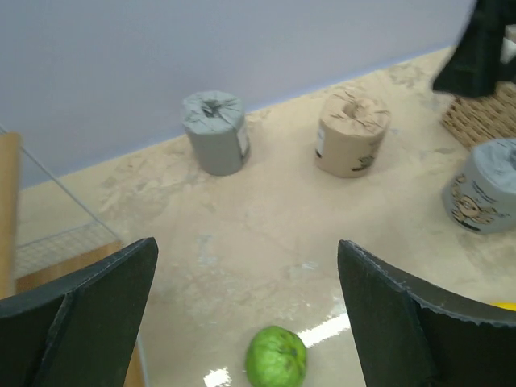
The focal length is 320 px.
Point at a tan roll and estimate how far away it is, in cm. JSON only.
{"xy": [353, 122], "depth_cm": 47.2}
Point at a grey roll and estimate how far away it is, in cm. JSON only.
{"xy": [214, 114], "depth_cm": 50.5}
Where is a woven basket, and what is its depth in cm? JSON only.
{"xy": [476, 121], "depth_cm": 53.6}
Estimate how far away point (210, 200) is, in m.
0.55
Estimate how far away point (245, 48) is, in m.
0.57
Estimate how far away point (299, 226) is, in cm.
51.0
